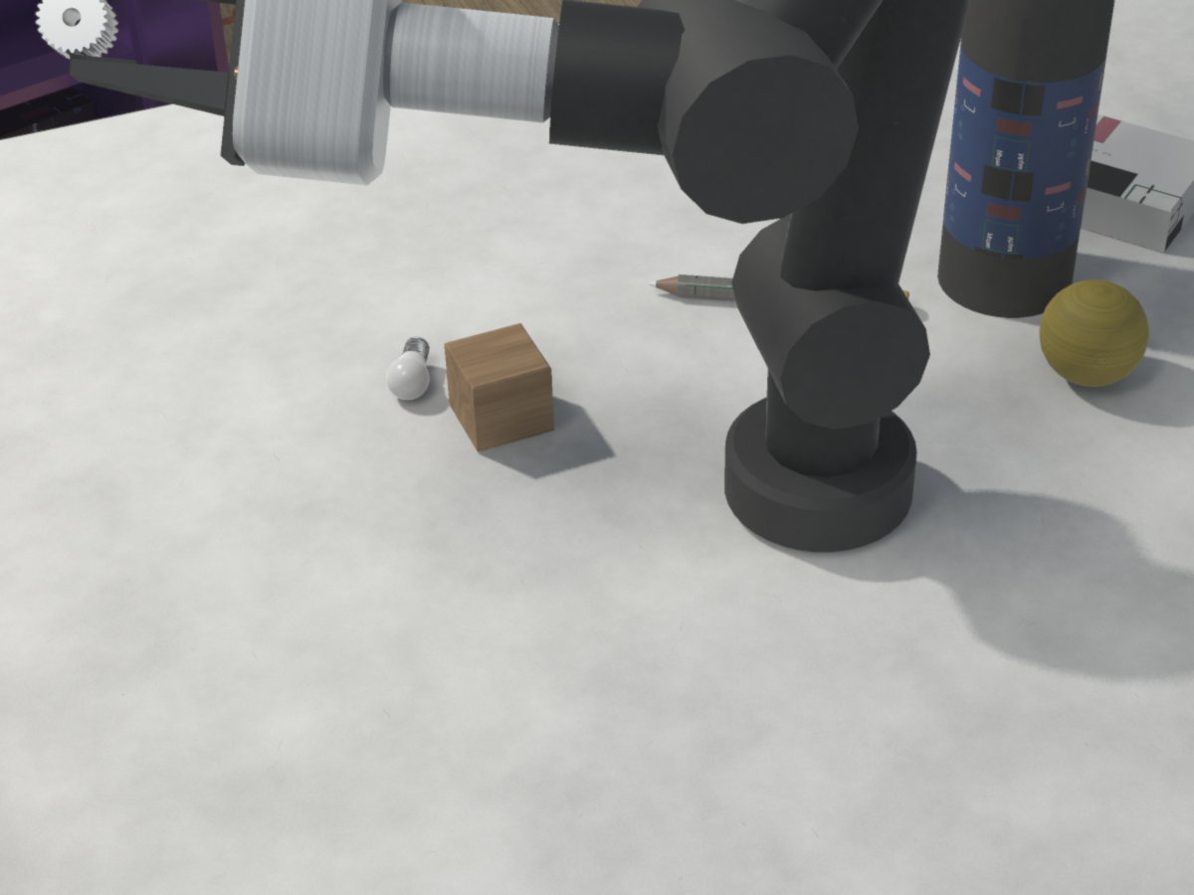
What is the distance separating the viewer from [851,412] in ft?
3.233

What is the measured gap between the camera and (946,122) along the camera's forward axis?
1340mm

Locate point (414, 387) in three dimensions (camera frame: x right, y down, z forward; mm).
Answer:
(-97, -32, 1121)

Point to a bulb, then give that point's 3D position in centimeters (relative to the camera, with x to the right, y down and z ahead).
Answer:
(410, 370), at (-9.9, -4.1, 112.0)

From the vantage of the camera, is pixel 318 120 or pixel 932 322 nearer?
pixel 318 120

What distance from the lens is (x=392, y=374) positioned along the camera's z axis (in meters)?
1.121

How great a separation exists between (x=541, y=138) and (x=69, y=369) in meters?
0.345

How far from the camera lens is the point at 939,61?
0.891m

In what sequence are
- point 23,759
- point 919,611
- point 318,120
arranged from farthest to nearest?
1. point 919,611
2. point 23,759
3. point 318,120

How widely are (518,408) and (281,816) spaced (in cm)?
27.1

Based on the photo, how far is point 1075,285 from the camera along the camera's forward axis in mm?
1112

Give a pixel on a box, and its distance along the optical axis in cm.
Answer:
(1138,184), 122.7 cm

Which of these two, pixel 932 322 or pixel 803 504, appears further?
pixel 932 322

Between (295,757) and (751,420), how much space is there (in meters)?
0.287

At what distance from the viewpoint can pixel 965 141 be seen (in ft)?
3.707

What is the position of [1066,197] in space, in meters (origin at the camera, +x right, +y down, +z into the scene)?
(0.252, -0.134, 1.135)

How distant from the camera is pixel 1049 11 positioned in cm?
105.9

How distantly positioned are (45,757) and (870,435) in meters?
0.412

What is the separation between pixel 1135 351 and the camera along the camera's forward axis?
3.609ft
